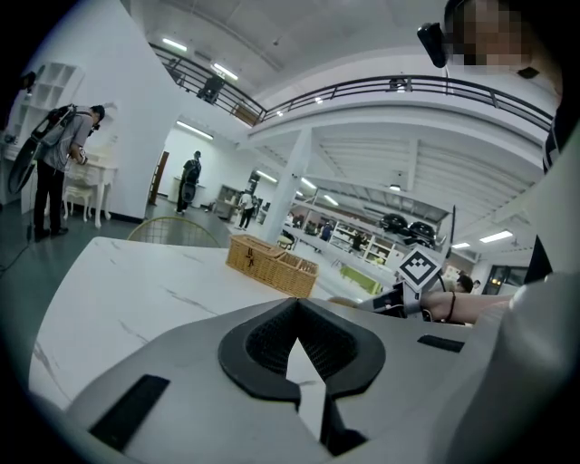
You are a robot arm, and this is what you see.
Query: Is the surface at 220,157 at a shallower depth than the surface at 198,129?
Result: no
Query: Where along the depth axis is the surface at 204,169, counting from the camera (m)? No need to be exact.
Result: Approximately 3.8 m.
Query: Work out how much farther the surface at 387,252 lies from the camera than the surface at 381,167 does. In m, please. No need to be exact.
Result: 2.6 m more distance.
Query: At what distance from the camera does the surface at 233,282 appear (m)? No need to be exact.
Result: The depth is 0.4 m.
Query: How far is the surface at 198,129 from the surface at 387,252 (m)? No need to be exact.
Result: 8.2 m or so.
Query: Distance from the surface at 381,167 to the surface at 204,169 (m)? No need to be exact.
Result: About 5.0 m.
Query: distance camera the surface at 402,295
In m, please. No need to be exact.
Result: 0.2 m from the camera.
